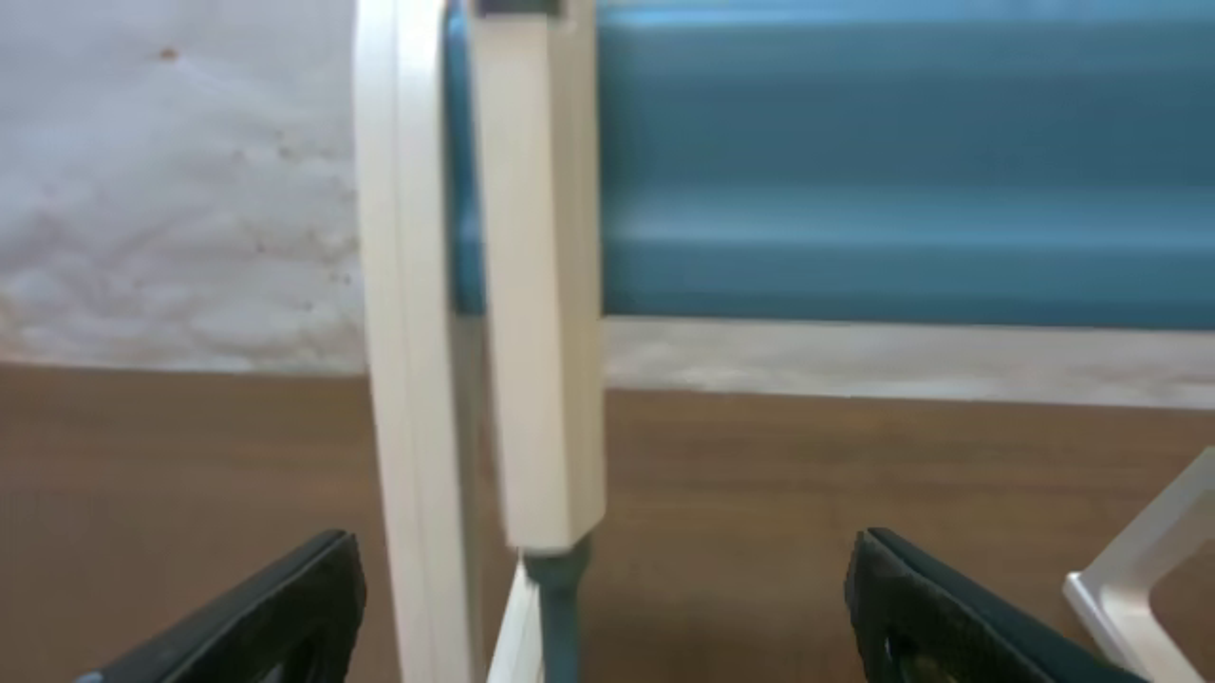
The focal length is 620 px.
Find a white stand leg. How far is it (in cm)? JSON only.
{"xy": [424, 351], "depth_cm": 15.3}
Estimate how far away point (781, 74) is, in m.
0.13
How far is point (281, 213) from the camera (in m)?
0.46
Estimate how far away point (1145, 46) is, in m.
0.12
